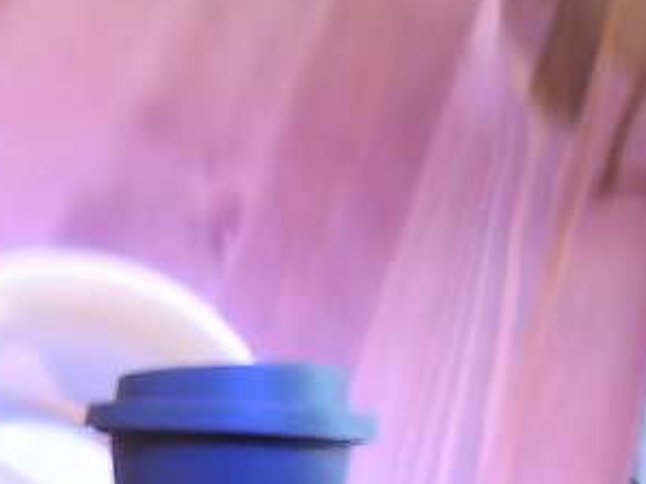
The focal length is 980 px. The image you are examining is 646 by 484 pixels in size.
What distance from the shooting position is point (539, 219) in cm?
32.6

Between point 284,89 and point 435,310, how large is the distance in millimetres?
84

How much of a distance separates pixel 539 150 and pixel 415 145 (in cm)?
4.3

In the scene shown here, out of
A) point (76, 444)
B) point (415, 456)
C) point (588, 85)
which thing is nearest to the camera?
point (76, 444)

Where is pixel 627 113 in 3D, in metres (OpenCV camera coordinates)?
(0.101, -0.043, 0.359)

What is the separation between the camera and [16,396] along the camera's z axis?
0.214m

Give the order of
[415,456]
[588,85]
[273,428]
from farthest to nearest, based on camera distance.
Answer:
[588,85] → [415,456] → [273,428]

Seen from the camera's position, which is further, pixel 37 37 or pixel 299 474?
pixel 37 37

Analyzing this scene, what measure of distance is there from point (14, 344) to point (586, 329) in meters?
0.190

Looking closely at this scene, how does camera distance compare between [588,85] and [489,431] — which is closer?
[489,431]

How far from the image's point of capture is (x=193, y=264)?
0.279 meters

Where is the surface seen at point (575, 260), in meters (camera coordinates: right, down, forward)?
(0.078, 0.006, 0.324)

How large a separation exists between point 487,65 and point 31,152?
0.157 m

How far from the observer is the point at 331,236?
29.8 centimetres

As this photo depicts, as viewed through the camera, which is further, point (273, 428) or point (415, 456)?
point (415, 456)

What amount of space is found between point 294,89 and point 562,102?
0.308 ft

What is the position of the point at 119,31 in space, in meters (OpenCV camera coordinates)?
(-0.063, -0.066, 0.306)

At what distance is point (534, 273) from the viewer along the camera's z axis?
0.316m

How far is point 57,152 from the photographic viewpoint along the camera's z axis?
0.919 ft

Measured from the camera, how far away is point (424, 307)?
298mm

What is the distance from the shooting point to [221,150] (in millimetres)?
299

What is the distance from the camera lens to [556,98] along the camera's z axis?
35.2cm
